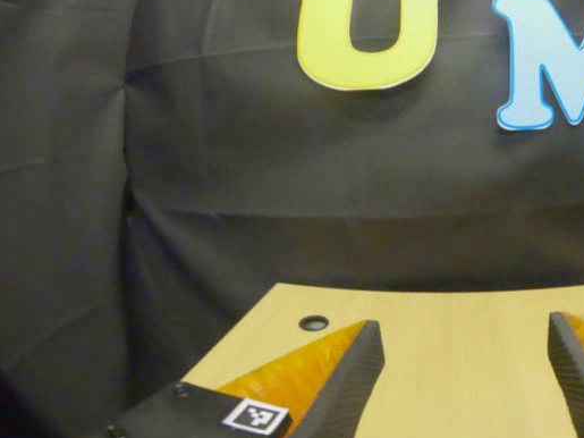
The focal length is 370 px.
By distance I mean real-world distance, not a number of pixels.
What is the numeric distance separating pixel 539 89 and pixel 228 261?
871 millimetres

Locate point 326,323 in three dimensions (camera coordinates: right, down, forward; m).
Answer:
(0.053, 0.237, 0.707)

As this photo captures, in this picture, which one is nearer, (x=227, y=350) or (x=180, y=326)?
(x=227, y=350)

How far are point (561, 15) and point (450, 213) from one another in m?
0.558

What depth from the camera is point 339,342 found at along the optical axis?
0.457 ft

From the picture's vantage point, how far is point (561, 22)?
18.52 inches

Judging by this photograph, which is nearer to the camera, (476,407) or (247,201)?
(476,407)

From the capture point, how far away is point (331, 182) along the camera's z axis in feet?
2.549

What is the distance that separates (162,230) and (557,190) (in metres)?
1.007

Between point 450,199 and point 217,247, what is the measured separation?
60.5 centimetres

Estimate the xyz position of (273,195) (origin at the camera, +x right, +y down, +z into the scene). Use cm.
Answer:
(-4.3, -5.9, 84.3)

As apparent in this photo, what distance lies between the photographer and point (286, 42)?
71.7 centimetres

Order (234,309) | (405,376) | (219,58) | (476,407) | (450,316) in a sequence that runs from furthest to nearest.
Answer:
(234,309) > (219,58) > (450,316) > (405,376) > (476,407)

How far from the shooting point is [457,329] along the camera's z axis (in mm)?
592

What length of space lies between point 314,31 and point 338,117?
0.224m

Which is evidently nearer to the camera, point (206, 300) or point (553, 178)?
point (553, 178)

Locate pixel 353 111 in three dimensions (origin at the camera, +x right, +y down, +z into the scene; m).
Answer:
(0.118, -0.248, 0.707)

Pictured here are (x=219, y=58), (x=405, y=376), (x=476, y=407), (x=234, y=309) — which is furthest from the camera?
(x=234, y=309)

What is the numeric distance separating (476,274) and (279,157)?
0.530 metres

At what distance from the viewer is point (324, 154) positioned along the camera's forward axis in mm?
761

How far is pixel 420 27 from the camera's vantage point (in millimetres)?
599

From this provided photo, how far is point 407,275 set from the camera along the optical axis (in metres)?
0.792

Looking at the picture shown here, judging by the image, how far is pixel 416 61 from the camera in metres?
0.624
